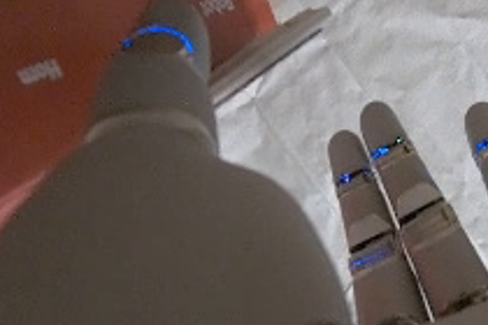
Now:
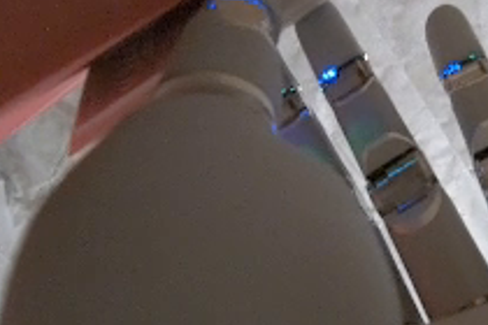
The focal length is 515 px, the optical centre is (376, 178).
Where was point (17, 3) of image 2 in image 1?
[31, 107]
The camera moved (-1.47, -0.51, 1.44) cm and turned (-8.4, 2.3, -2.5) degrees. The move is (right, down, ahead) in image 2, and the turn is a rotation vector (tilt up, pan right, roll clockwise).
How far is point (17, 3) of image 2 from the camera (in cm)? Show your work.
Match in image 1: (31, 107)
Lens distortion: small, but non-square pixels can throw off triangulation
Depth ≈ 8.9 cm
